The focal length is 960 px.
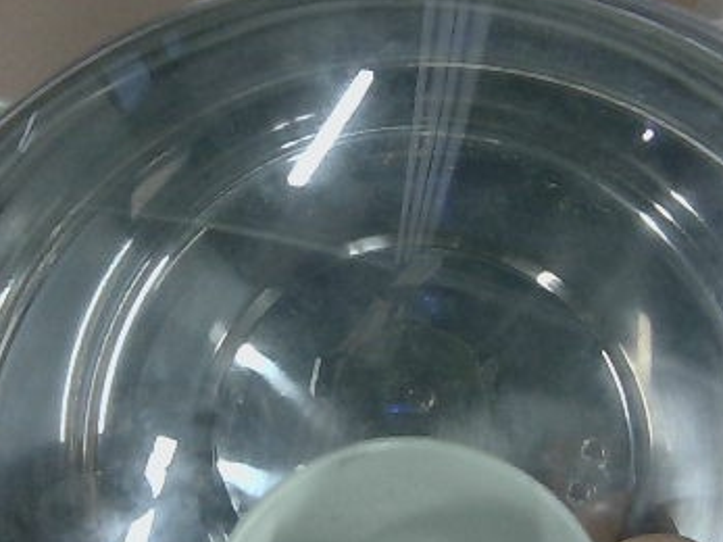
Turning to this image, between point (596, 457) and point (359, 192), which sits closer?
point (359, 192)

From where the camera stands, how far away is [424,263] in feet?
0.818

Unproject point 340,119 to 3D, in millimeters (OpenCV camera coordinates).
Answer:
(-5, -34, 215)

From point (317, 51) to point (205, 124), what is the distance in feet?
0.097

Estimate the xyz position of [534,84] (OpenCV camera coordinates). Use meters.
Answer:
(0.036, -0.039, 0.202)

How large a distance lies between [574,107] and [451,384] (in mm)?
97

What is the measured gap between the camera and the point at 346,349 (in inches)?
10.73

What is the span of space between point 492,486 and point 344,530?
26mm

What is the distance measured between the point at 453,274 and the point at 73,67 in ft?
0.353

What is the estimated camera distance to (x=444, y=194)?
22.9 centimetres

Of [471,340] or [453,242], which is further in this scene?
[471,340]

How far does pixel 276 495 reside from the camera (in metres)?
0.159

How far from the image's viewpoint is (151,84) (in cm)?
19.7

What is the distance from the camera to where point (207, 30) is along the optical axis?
194mm

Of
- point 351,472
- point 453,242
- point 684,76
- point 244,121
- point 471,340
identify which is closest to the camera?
point 351,472

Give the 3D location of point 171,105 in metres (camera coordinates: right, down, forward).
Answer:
(-0.040, -0.035, 0.202)

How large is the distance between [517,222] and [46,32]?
0.614 feet

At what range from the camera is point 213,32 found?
0.195 meters

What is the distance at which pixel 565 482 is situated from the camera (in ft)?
0.909

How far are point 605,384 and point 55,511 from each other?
0.142 metres

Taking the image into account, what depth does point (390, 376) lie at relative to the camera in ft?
0.900

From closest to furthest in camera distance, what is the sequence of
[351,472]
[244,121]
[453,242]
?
[351,472] → [244,121] → [453,242]

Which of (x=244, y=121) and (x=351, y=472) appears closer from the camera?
(x=351, y=472)
